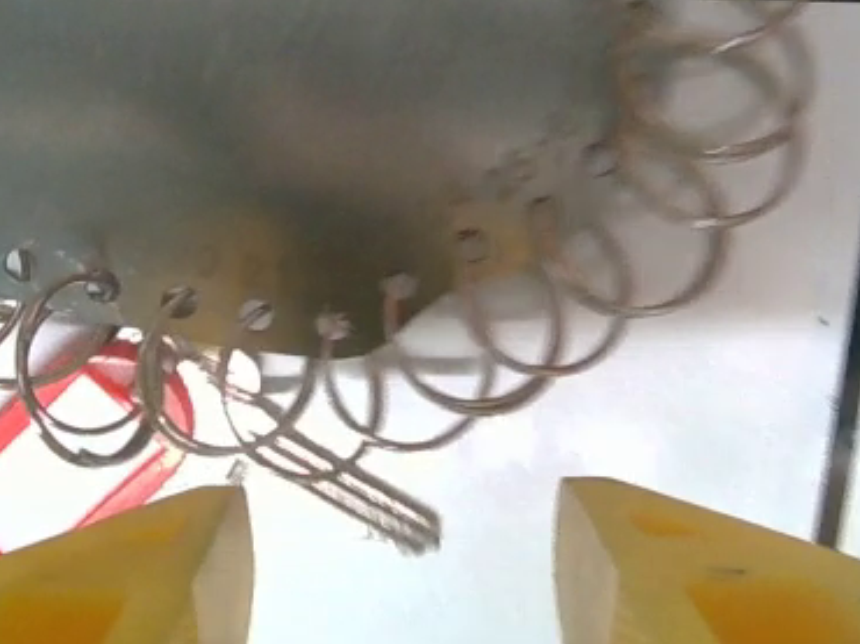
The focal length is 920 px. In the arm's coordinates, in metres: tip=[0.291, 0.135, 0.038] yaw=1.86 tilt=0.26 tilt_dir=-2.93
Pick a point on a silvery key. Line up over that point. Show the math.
Silvery key: pixel (361, 487)
Going straight down, the gripper lands at: (395, 396)
Offset right in the image ≈ -0.005 m
Offset up in the image ≈ -0.014 m
Image right, in the arm's axes = (cos(yaw), sin(yaw)) = (cos(1.86), sin(1.86)) = (-0.285, 0.958)
Image up, in the arm's axes = (-sin(yaw), cos(yaw)) = (-0.958, -0.285)
Move = offset right × image right + offset up × image up = -0.005 × (-0.285, 0.958) + (-0.014) × (-0.958, -0.285) = (0.015, -0.001) m
Target = tip + move = (0.291, 0.135) + (0.015, -0.001) = (0.306, 0.134) m
Length of the move = √(0.015² + (-0.001)²) = 0.015 m
Lined up before the move (within 0.02 m)? 0.015 < 0.02, so yes
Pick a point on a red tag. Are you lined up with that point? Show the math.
Red tag: pixel (24, 470)
Going straight down, the gripper lands at: (395, 396)
Offset right in the image ≈ -0.052 m
Offset up in the image ≈ -0.010 m
Image right, in the arm's axes = (cos(yaw), sin(yaw)) = (cos(1.86), sin(1.86)) = (-0.285, 0.958)
Image up, in the arm's axes = (-sin(yaw), cos(yaw)) = (-0.958, -0.285)
Move = offset right × image right + offset up × image up = -0.052 × (-0.285, 0.958) + (-0.010) × (-0.958, -0.285) = (0.024, -0.047) m
Target = tip + move = (0.291, 0.135) + (0.024, -0.047) = (0.315, 0.088) m
Length of the move = √(0.024² + (-0.047)²) = 0.053 m
Lined up (within 0.02 m)? 0.053 ≥ 0.02, so no
